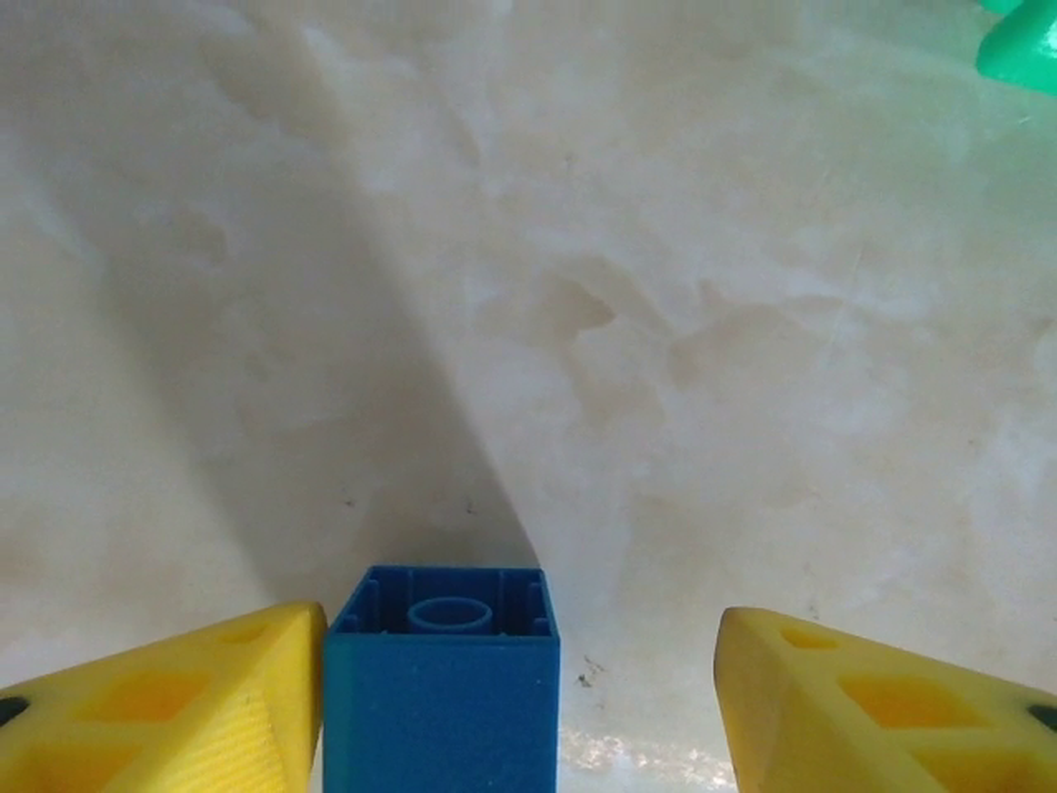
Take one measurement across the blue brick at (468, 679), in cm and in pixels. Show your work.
Physical span ≈ 3.0 cm
Edge pixels: (324, 679), (559, 679)
Span in the image = 559 - 324 = 235 px
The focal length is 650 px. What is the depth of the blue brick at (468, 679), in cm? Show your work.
Distance from the camera = focal length · physical span / span in the image = 650 · 3.0 / 235 = 8.3 cm
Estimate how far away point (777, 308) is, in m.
0.117
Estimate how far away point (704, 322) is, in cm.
11.7
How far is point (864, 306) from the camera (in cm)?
11.7
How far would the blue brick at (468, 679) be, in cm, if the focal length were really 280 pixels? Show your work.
Distance from the camera = focal length · physical span / span in the image = 280 · 3.0 / 235 = 3.6 cm
